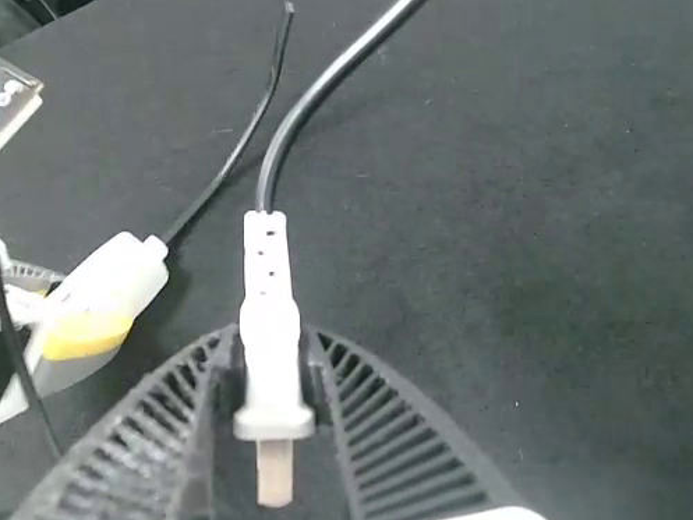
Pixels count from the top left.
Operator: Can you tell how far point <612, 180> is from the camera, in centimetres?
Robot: approx. 26.0 cm
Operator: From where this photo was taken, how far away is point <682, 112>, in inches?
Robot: approx. 10.5 in
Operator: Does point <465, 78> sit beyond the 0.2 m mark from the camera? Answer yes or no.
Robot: yes
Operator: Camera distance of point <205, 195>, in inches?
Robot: approx. 12.0 in
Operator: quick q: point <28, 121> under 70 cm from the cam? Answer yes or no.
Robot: yes
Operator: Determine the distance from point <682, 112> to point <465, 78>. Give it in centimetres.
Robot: approx. 9.2 cm
